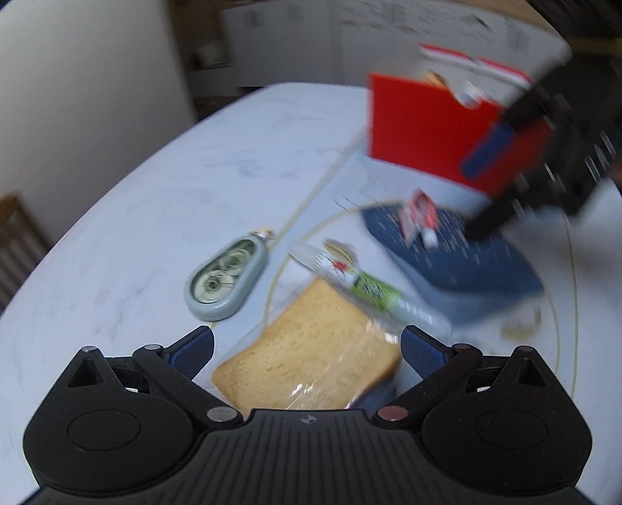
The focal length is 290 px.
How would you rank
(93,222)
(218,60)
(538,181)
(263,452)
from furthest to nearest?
(218,60), (93,222), (538,181), (263,452)

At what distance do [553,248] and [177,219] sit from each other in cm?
40.2

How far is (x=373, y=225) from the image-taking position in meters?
0.259

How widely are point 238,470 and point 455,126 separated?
308 millimetres

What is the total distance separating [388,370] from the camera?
15.8 cm

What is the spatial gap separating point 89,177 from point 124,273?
0.864 meters

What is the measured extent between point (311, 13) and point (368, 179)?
1.991m

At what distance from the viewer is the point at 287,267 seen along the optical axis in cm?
23.8

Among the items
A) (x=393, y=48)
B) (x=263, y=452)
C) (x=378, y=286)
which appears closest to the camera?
(x=263, y=452)

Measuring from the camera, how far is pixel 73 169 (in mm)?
721

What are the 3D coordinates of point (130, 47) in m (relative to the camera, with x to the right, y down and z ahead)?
(-0.659, -0.789, 0.709)

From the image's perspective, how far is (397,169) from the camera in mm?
311

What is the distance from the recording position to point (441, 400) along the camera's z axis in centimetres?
6.5

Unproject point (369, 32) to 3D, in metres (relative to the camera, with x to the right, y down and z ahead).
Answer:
(0.397, -1.481, 1.442)

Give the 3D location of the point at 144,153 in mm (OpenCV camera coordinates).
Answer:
(-662, -429, 991)

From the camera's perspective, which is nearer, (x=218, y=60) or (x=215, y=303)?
(x=215, y=303)

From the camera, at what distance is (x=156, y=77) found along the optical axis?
881 mm

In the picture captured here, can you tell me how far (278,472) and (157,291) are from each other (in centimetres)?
23.2

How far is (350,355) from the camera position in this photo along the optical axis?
0.537 ft

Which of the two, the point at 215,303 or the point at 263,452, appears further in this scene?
the point at 215,303

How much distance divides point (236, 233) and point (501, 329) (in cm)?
24.4

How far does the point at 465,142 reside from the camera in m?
0.248

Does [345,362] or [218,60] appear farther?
[218,60]
